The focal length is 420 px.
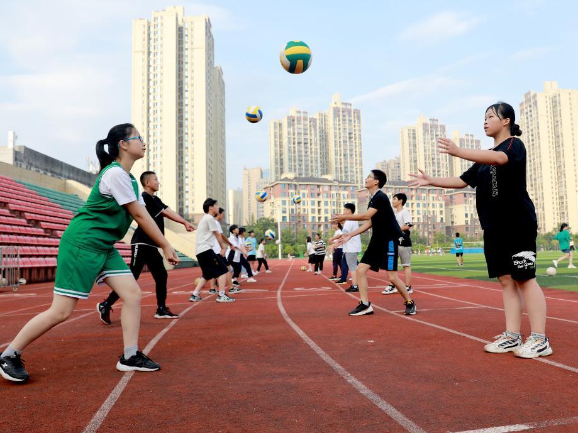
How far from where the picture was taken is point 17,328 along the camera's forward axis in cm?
567

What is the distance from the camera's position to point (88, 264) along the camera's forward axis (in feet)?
10.6

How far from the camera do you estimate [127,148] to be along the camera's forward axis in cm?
358

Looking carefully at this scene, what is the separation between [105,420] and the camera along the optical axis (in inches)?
94.9

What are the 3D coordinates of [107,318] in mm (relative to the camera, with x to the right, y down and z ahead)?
(-2476, 1397, 5692)

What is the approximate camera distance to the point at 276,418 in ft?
7.88

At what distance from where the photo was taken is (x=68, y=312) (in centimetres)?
323

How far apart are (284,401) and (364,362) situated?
111 centimetres

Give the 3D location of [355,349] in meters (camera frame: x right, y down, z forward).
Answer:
(0.63, 1.27, 4.05)

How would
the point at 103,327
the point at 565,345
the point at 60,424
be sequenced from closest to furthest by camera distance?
1. the point at 60,424
2. the point at 565,345
3. the point at 103,327

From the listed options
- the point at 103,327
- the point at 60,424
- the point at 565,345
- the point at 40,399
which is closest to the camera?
the point at 60,424

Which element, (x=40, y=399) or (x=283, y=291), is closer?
(x=40, y=399)

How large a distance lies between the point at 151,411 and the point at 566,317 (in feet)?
18.0

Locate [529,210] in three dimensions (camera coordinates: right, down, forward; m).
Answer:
(2.11, -0.05, 3.73)

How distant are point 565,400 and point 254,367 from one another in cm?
216

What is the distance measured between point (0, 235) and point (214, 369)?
53.6 feet

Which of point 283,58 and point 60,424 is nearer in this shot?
point 60,424

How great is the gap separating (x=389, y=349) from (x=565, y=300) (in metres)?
5.12

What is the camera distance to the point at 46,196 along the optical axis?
26697mm

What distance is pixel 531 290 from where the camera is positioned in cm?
375

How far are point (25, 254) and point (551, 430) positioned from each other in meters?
17.4

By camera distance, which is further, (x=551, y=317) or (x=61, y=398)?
(x=551, y=317)

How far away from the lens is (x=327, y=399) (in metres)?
2.70
